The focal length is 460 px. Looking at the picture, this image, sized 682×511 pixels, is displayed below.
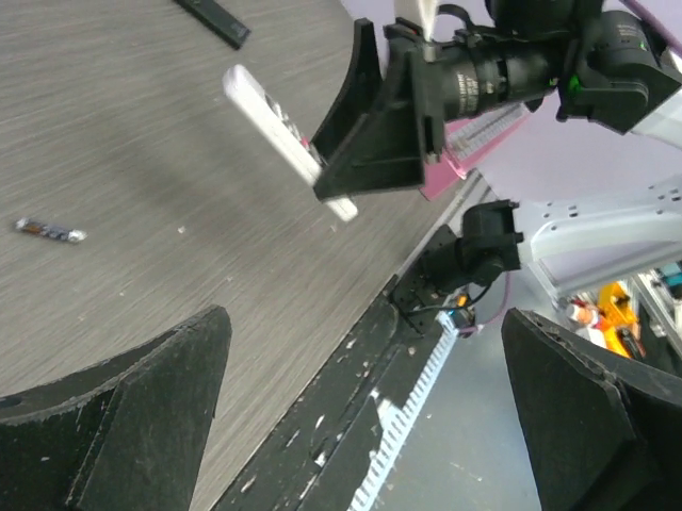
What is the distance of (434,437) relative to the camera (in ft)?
1.739

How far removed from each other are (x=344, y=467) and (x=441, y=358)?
0.684 ft

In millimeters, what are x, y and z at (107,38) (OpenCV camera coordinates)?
(-225, -210, 465)

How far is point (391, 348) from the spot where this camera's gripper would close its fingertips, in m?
0.407

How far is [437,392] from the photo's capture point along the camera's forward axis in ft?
1.844

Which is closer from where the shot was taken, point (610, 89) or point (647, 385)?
point (647, 385)

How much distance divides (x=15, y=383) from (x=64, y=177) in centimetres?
16.4

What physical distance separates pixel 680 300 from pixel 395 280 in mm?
1188

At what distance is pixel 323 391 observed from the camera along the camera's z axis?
1.525 ft

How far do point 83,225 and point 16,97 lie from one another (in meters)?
0.117

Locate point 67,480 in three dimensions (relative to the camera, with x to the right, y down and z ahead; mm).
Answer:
(-40, 33, 71)

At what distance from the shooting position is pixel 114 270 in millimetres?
388

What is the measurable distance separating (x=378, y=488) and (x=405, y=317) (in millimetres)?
199

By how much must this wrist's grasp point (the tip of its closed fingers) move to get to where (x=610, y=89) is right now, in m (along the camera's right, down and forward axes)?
(0.179, -0.135, 0.157)

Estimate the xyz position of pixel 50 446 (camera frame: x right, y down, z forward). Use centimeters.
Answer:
(-4.0, 2.7, 6.7)

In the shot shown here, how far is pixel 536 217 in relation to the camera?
0.513m

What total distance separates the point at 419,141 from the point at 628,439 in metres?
0.264

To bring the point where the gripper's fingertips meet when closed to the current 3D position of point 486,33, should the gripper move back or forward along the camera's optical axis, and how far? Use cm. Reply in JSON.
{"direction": "forward", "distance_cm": 17.6}

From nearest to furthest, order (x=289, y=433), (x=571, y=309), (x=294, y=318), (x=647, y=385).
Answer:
(x=647, y=385), (x=289, y=433), (x=294, y=318), (x=571, y=309)

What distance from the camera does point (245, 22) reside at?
600mm

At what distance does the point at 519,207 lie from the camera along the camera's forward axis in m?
0.531

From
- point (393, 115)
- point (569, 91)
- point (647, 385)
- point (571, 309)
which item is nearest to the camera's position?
point (647, 385)

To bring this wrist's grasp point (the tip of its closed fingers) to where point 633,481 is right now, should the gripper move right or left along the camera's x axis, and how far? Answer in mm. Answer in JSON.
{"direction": "right", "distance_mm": 37}

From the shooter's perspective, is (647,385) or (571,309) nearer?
(647,385)

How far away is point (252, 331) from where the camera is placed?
17.39 inches

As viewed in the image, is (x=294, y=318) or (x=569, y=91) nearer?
(x=569, y=91)

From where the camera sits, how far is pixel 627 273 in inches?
30.79
